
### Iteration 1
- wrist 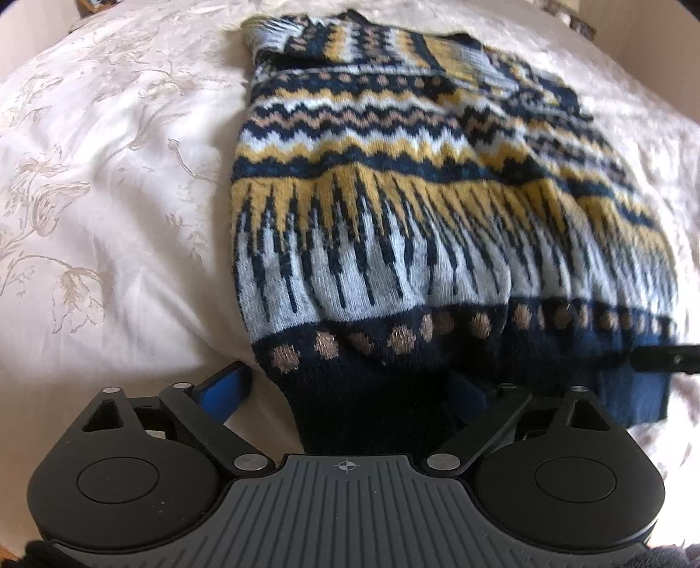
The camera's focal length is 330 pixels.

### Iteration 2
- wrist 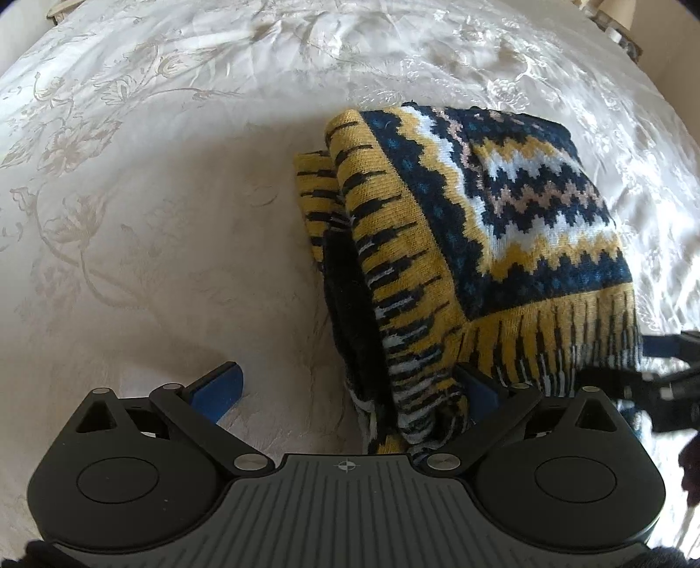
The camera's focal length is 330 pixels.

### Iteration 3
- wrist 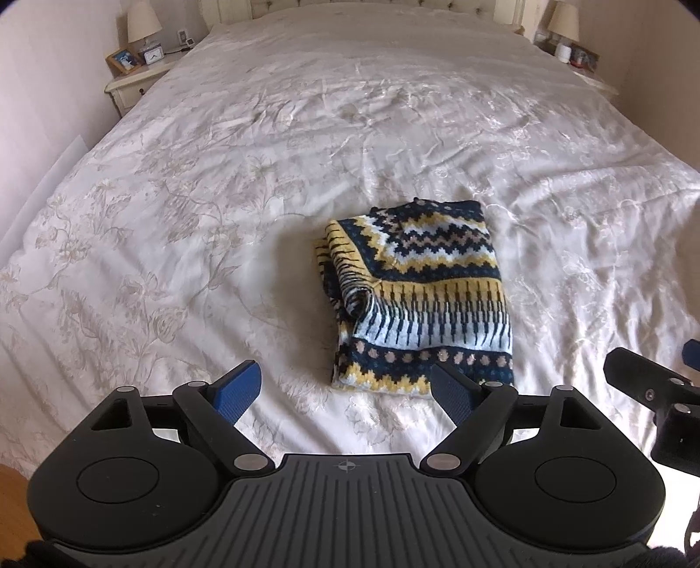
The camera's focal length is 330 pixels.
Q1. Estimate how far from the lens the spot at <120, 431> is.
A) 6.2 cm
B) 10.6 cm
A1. A) 6.2 cm

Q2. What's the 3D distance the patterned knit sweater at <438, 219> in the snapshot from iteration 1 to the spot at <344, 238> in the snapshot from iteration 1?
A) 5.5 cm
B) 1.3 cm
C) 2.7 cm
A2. A) 5.5 cm

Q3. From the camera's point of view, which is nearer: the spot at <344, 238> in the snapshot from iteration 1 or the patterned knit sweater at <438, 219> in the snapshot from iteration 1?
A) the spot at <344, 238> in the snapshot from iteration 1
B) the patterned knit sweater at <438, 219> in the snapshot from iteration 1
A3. A) the spot at <344, 238> in the snapshot from iteration 1

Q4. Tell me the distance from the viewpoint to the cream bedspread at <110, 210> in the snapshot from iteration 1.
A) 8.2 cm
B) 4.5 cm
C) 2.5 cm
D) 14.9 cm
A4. D) 14.9 cm

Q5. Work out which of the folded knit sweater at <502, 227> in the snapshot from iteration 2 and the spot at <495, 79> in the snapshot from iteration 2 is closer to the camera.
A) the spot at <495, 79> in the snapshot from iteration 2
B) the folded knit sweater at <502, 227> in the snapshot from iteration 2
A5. B) the folded knit sweater at <502, 227> in the snapshot from iteration 2

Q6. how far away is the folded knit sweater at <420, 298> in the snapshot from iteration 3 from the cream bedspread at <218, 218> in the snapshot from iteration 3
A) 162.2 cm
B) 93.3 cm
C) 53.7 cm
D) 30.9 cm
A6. D) 30.9 cm

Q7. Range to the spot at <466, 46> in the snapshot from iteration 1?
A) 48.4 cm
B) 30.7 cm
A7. B) 30.7 cm

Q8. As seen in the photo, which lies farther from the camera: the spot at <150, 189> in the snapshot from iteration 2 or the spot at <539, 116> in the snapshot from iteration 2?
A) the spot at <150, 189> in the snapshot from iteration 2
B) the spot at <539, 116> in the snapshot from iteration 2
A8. B) the spot at <539, 116> in the snapshot from iteration 2

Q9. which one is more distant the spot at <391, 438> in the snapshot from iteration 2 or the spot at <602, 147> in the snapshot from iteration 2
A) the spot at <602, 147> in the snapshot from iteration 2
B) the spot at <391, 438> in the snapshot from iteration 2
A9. A) the spot at <602, 147> in the snapshot from iteration 2

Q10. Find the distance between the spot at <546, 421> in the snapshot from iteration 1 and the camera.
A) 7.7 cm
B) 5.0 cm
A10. A) 7.7 cm

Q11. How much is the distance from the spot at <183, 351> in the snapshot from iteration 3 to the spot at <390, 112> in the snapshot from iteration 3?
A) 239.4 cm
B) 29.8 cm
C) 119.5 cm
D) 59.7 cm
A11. D) 59.7 cm

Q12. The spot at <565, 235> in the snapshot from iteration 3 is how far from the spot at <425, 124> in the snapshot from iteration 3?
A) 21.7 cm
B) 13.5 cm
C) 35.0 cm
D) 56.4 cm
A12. C) 35.0 cm

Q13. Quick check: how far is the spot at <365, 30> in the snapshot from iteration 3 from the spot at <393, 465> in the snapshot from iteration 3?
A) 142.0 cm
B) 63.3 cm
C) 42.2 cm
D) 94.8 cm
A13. A) 142.0 cm

